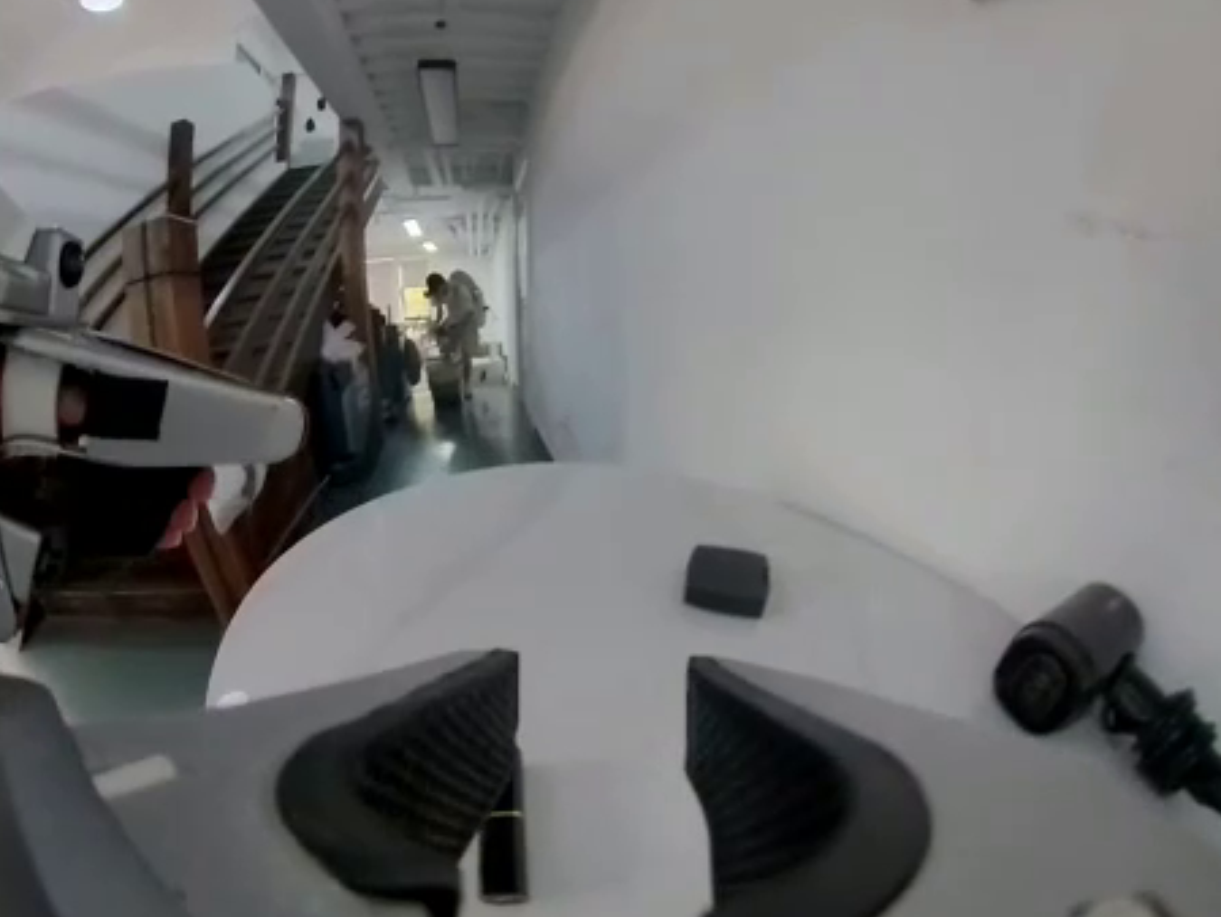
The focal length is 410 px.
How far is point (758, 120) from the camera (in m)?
0.483
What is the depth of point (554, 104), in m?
1.725
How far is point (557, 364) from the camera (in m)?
2.067
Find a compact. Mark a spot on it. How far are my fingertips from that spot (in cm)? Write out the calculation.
Where the fingertips would meet: pixel (581, 651), depth ≈ 10.7 cm
Compact: pixel (731, 581), depth ≈ 30.7 cm
Ahead = object depth − fingertip depth = 30.7 − 10.7 = 20.0 cm
Right of the fingertips ≈ 10.5 cm
Down from the fingertips ≈ 4.4 cm
Total distance = √(ahead² + right² + down²) = √(20.0² + 10.5² + 4.4²) = 23.0 cm
